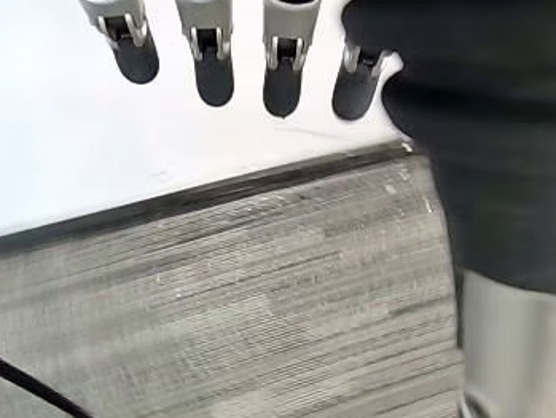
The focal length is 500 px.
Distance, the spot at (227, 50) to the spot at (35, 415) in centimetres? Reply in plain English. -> Best guess: 48.2 centimeters.
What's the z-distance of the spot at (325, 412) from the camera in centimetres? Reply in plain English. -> It's 55.9 centimeters away.
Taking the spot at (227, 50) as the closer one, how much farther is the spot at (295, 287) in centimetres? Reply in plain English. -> The spot at (295, 287) is 41.5 centimeters farther back.
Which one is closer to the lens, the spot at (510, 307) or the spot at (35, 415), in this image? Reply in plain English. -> The spot at (510, 307), I think.
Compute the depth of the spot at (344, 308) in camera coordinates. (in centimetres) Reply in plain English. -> Its depth is about 59.6 centimeters.
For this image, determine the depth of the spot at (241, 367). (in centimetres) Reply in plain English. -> The spot at (241, 367) sits about 55.5 centimeters away.
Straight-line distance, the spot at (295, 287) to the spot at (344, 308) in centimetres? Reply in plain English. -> Around 6.4 centimeters.
